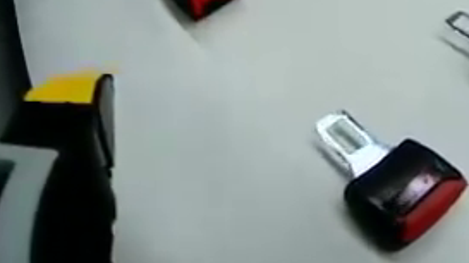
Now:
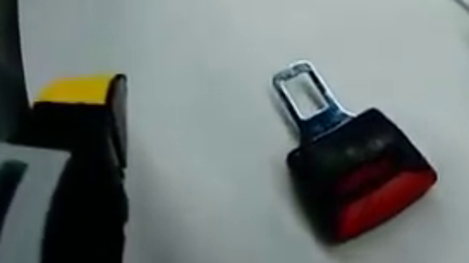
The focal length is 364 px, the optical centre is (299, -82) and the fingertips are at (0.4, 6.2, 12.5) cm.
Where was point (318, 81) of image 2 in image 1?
[356, 123]
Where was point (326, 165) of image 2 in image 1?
[378, 187]
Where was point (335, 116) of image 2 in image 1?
[377, 149]
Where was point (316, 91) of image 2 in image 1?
[356, 132]
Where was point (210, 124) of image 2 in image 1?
[260, 174]
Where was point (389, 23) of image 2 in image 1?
[400, 70]
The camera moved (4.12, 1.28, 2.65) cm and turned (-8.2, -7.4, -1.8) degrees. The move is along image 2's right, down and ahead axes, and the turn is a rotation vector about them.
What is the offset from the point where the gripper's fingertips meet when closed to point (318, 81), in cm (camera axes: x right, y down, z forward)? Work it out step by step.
In image 1: (356, 123)
Lens distortion: too large to triangulate
Depth ≈ 15.9 cm
Right of the camera ≈ 0.9 cm
Down from the camera ≈ 7.7 cm
From the fingertips = (right, down, depth) − fingertips = (0.9, 7.7, 15.9) − (0.4, 6.2, 12.5) = (0.5, 1.5, 3.4) cm
Is that point where the fingertips would close? no
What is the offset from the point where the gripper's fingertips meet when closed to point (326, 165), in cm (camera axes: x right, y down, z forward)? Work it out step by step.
In image 1: (378, 187)
Lens distortion: too large to triangulate
Depth ≈ 11.0 cm
Right of the camera ≈ 1.0 cm
Down from the camera ≈ 9.0 cm
From the fingertips = (right, down, depth) − fingertips = (1.0, 9.0, 11.0) − (0.4, 6.2, 12.5) = (0.6, 2.8, -1.5) cm
Is that point where the fingertips would close? no
